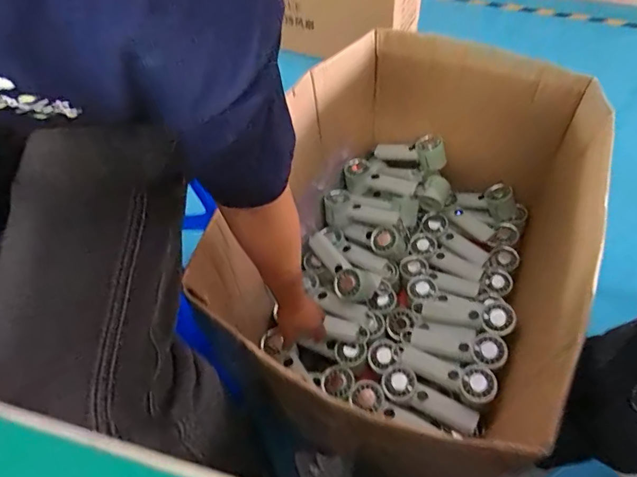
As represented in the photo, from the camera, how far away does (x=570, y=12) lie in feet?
5.61

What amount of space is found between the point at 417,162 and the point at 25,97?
829 millimetres

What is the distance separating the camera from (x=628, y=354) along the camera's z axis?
14.65 inches

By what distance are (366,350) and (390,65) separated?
0.59 m

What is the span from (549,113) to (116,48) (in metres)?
0.85

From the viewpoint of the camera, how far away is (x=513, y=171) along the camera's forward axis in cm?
97.1

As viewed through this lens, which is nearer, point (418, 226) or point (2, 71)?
point (2, 71)

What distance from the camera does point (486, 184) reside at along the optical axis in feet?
3.37

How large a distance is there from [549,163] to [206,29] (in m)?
0.85

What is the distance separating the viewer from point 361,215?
0.95 m

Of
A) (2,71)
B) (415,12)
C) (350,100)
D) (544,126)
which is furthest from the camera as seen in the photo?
(415,12)

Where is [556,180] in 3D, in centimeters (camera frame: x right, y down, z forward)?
(49.8, -12.2, 83.6)

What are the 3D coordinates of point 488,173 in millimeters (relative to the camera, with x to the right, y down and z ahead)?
(424, -163, 1015)

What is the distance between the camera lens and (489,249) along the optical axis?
94.0 centimetres

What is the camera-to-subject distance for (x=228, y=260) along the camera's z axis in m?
0.62

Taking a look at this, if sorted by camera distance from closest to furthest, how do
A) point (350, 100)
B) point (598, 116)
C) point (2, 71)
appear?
1. point (2, 71)
2. point (598, 116)
3. point (350, 100)

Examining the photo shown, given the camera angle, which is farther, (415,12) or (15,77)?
(415,12)

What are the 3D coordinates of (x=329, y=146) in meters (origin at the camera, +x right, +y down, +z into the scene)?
(0.028, -0.217, 0.993)

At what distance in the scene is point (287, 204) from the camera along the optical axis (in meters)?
0.48

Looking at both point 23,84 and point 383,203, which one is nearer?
point 23,84

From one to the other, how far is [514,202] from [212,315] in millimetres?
787

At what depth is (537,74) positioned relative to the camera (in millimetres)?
800

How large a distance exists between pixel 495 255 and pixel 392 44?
0.51 m
